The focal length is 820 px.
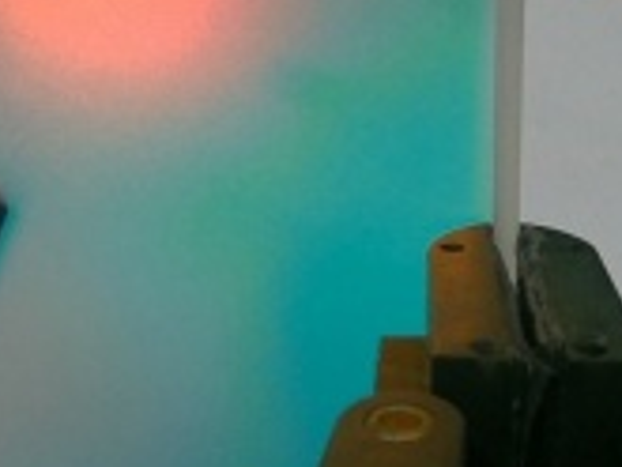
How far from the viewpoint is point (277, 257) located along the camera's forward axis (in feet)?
0.490

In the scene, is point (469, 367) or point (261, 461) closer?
point (469, 367)

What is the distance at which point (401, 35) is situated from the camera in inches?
5.59

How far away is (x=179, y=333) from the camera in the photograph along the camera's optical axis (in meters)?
0.156

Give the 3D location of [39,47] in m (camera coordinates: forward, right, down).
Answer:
(0.152, -0.047, -0.033)

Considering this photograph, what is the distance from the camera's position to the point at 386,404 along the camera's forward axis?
0.239ft

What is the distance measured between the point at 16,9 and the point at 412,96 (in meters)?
0.071

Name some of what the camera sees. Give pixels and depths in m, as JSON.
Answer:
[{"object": "case", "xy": [205, 205], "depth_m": 0.148}]

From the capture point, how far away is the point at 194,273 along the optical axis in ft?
0.498

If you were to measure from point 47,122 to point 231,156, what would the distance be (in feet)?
0.114

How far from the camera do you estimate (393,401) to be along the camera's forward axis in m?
0.073

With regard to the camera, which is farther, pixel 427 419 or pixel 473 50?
pixel 473 50

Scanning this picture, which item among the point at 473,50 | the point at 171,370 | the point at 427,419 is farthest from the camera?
the point at 171,370

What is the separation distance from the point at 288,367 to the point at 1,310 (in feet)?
0.177

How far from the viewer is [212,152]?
0.477ft

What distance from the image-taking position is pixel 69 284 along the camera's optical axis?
0.505 ft

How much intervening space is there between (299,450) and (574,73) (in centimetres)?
26.7

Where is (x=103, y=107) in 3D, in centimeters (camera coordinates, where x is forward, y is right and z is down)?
(15.2, -3.6, -2.2)
